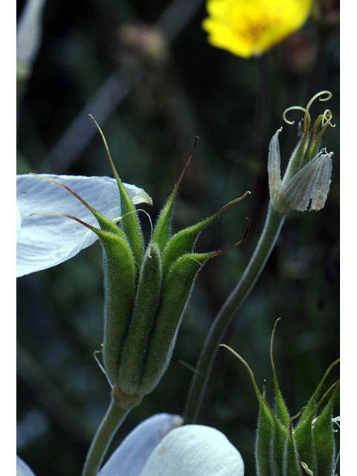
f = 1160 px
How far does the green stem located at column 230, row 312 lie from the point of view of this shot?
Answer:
15.4 cm
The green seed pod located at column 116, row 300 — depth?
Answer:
14.6 cm
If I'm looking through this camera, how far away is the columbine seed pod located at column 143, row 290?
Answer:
14.4 cm
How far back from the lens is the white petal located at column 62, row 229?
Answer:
16.5 cm
